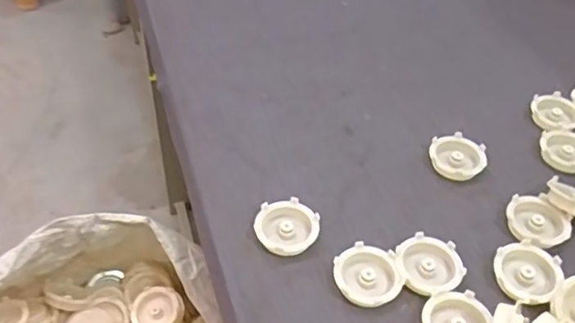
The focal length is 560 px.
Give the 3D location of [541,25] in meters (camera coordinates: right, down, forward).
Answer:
(0.359, -0.192, 0.794)

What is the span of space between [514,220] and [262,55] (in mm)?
373

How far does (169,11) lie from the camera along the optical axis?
2.722 feet

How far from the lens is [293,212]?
53.5 centimetres

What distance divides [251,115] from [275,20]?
0.206 metres

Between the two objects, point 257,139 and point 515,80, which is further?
point 515,80

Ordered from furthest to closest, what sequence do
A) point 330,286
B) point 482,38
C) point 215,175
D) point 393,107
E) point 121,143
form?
point 121,143 → point 482,38 → point 393,107 → point 215,175 → point 330,286

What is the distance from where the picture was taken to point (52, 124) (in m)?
1.675

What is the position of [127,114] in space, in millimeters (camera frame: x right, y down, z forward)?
(-480, -141, 1680)

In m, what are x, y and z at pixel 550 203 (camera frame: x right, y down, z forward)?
(0.256, 0.041, 0.548)

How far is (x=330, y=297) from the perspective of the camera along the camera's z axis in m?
0.484

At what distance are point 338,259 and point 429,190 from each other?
0.146 meters

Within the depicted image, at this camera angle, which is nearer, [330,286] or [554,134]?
[330,286]

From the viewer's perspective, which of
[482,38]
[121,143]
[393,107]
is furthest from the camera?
[121,143]

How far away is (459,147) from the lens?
1.991ft

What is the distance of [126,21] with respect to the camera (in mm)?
2060

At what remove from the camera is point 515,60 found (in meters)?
0.727

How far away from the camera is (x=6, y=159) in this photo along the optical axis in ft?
5.106

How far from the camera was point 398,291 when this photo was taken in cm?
47.4

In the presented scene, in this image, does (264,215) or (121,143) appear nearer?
(264,215)

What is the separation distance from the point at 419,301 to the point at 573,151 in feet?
0.893

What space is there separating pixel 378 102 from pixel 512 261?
0.251 metres

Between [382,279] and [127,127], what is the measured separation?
129.9 centimetres
